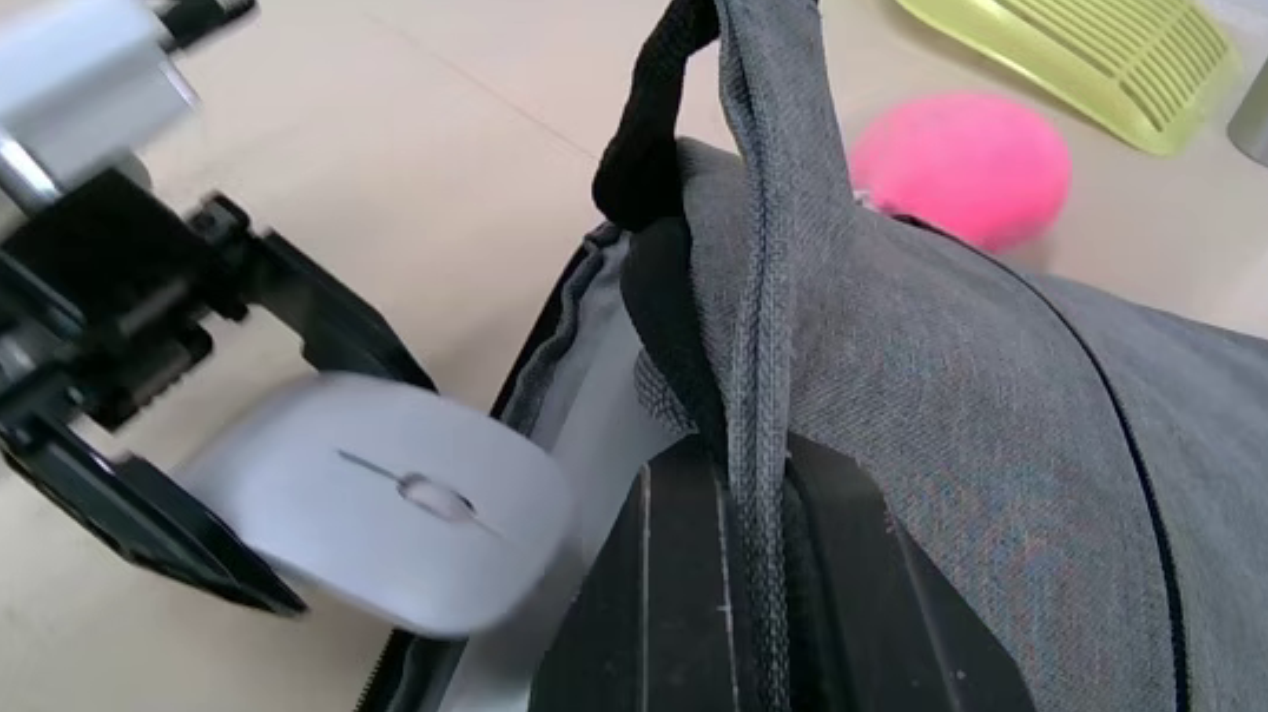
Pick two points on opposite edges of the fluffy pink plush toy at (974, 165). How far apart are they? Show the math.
Physical size ≈ 8.5 cm
Opposite edges: (869, 127), (1064, 198)
Apparent size = √((1064 - 869)² + (198 - 127)²) = 208 px
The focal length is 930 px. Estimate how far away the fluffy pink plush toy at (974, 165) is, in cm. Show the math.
Distance = focal length × physical size / apparent size = 930 × 8.5 / 208 = 38.0 cm
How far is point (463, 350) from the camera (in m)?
0.32
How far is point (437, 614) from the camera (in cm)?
18.7
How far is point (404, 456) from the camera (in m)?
0.21
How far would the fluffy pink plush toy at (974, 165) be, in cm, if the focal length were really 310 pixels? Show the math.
Distance = focal length × physical size / apparent size = 310 × 8.5 / 208 = 12.7 cm
